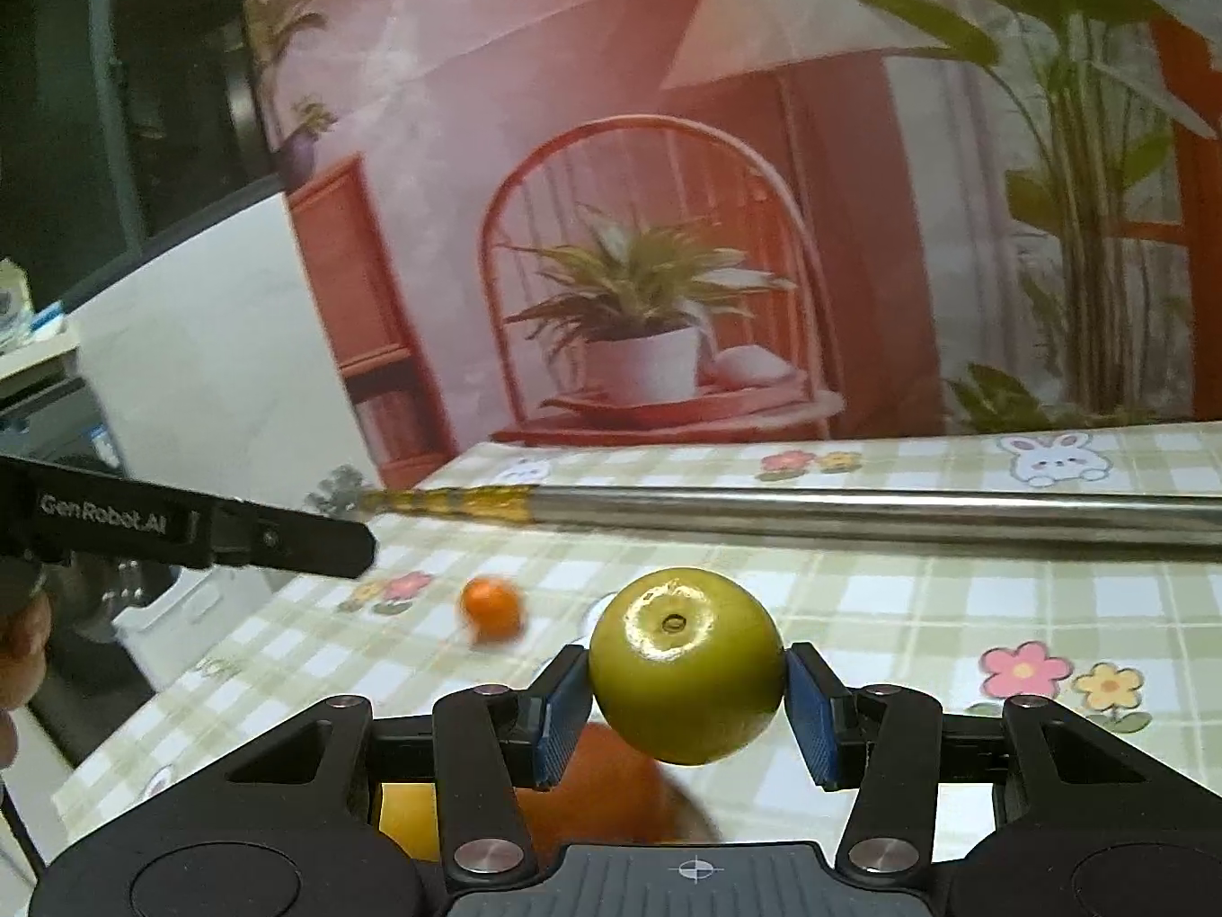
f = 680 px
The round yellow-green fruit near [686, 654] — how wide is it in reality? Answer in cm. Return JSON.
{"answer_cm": 4.1}
